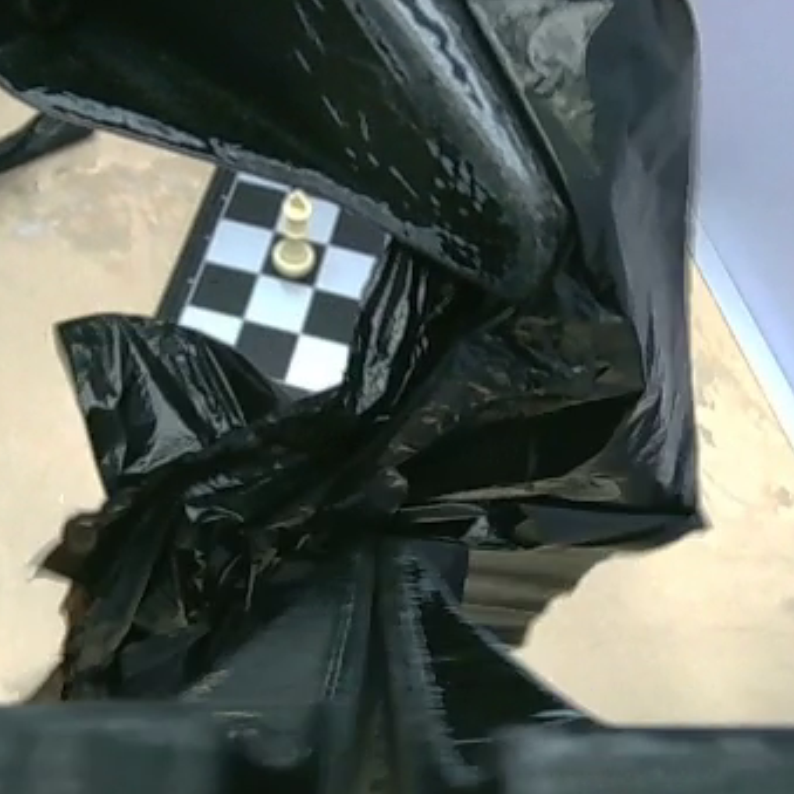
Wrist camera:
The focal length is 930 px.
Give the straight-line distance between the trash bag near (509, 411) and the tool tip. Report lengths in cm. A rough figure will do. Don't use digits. Five centimetres
